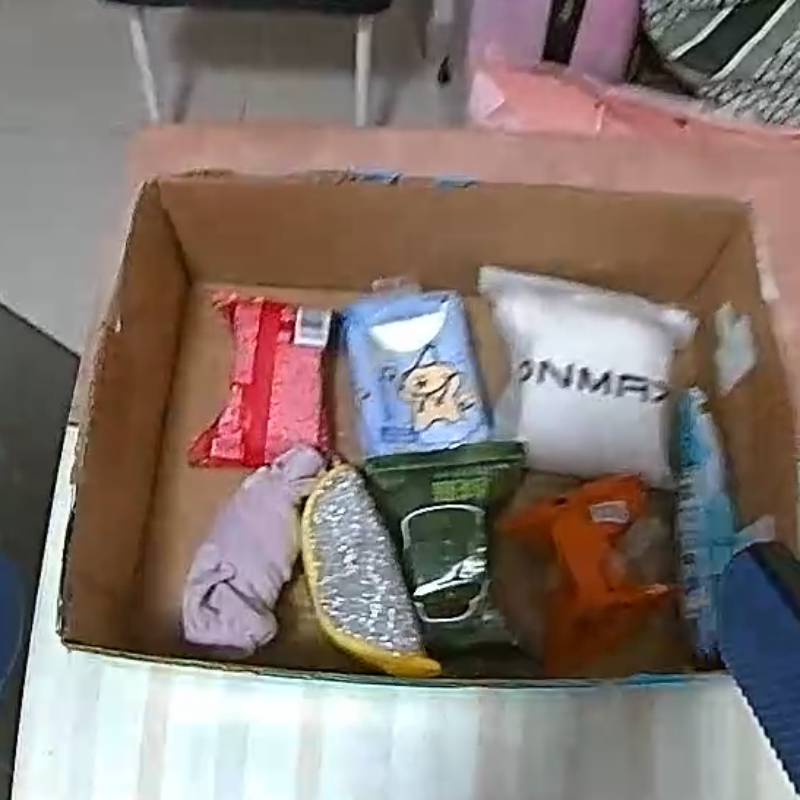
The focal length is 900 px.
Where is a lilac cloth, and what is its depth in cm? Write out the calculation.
Location: (243, 563)
Edge pixels: (206, 534), (296, 561)
Size in the image = √((296 - 206)² + (561 - 534)²) = 94 px
True size ≈ 4.5 cm
Distance = focal length · true size / size in the image = 900 · 4.5 / 94 = 43.1 cm
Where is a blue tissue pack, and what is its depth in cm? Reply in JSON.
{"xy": [419, 388], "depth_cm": 47.2}
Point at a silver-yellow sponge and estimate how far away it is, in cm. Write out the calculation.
Location: (360, 585)
Edge pixels: (308, 594), (397, 563)
Size in the image = √((397 - 308)² + (594 - 563)²) = 94 px
True size ≈ 4.4 cm
Distance = focal length · true size / size in the image = 900 · 4.4 / 94 = 42.1 cm
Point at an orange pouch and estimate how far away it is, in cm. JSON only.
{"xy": [587, 563], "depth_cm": 39.9}
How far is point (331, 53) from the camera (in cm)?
155.5
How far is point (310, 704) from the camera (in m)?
0.414
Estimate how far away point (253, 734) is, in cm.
40.6
